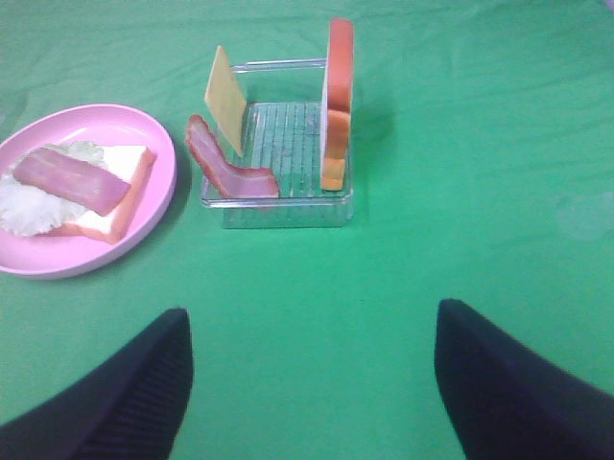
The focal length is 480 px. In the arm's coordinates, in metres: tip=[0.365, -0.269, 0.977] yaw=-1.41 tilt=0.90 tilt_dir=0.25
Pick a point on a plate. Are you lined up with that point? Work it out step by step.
Plate: at (41, 258)
Going straight down, the gripper lands at: (337, 440)
Offset right in the image ≈ -0.263 m
Offset up in the image ≈ 0.156 m
Image right, in the arm's axes = (cos(yaw), sin(yaw)) = (cos(-1.41), sin(-1.41)) = (0.160, -0.987)
Image up, in the arm's axes = (-sin(yaw), cos(yaw)) = (0.987, 0.160)
Move = offset right * image right + offset up * image up = -0.263 * (0.160, -0.987) + 0.156 * (0.987, 0.160) = (0.112, 0.285) m
Target = tip + move = (0.365, -0.269) + (0.112, 0.285) = (0.477, 0.016) m
Distance to move = sqrt(0.112^2 + 0.285^2) = 0.306 m
Lined up (within 0.02 m)? 0.306 >= 0.02, so no
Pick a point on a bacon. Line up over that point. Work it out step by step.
Bacon: at (67, 177)
Going straight down, the gripper lands at: (337, 440)
Offset right in the image ≈ -0.251 m
Offset up in the image ≈ 0.234 m
Image right, in the arm's axes = (cos(yaw), sin(yaw)) = (cos(-1.41), sin(-1.41)) = (0.160, -0.987)
Image up, in the arm's axes = (-sin(yaw), cos(yaw)) = (0.987, 0.160)
Move = offset right * image right + offset up * image up = -0.251 * (0.160, -0.987) + 0.234 * (0.987, 0.160) = (0.191, 0.285) m
Target = tip + move = (0.365, -0.269) + (0.191, 0.285) = (0.556, 0.016) m
Distance to move = sqrt(0.191^2 + 0.285^2) = 0.343 m
Lined up before moving (within 0.02 m)? 0.343 >= 0.02, so no
